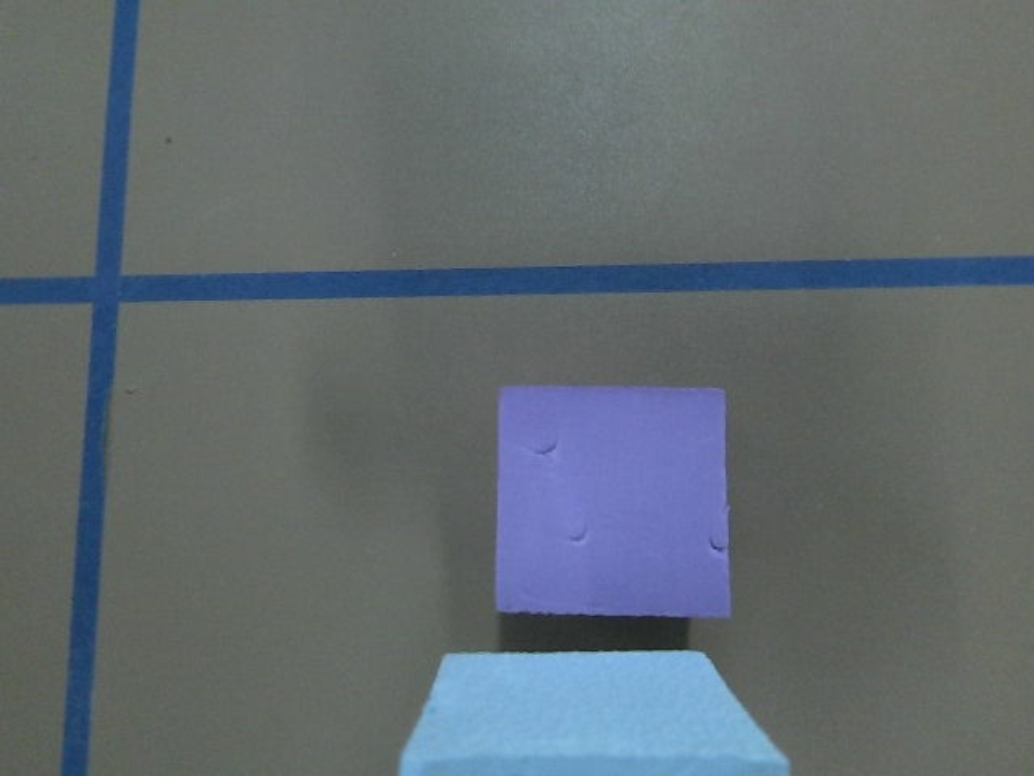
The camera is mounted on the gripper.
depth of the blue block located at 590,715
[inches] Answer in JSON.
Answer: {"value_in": 5.3}
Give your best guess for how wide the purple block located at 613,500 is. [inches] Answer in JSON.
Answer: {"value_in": 2.4}
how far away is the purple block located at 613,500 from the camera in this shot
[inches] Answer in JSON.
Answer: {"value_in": 7.8}
